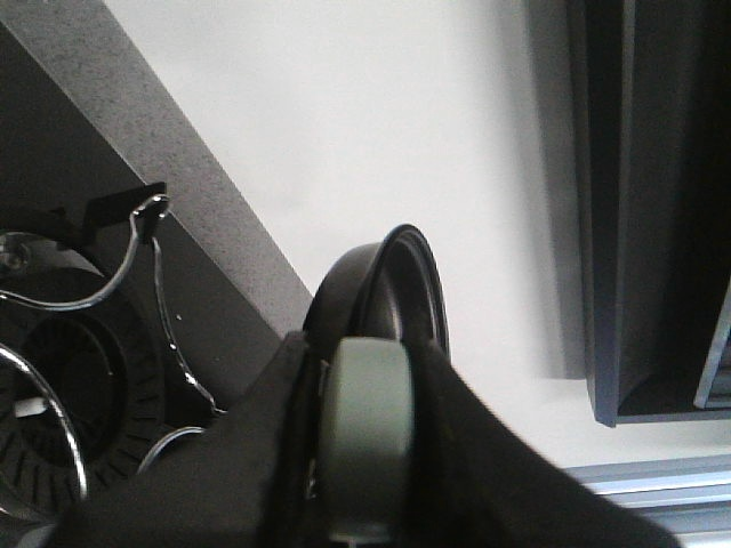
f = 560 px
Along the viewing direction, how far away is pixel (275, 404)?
Approx. 8.8 centimeters.
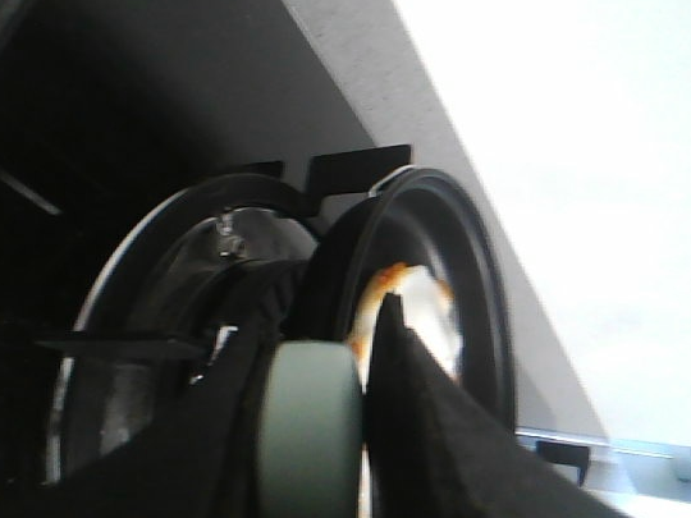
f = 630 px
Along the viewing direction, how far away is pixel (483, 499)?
Approx. 6.6 centimeters.
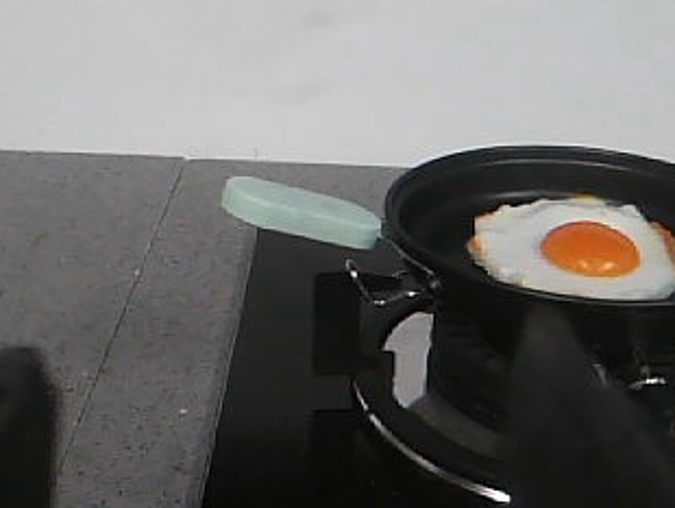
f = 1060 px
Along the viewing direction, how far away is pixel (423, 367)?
Approx. 49.2 centimeters.
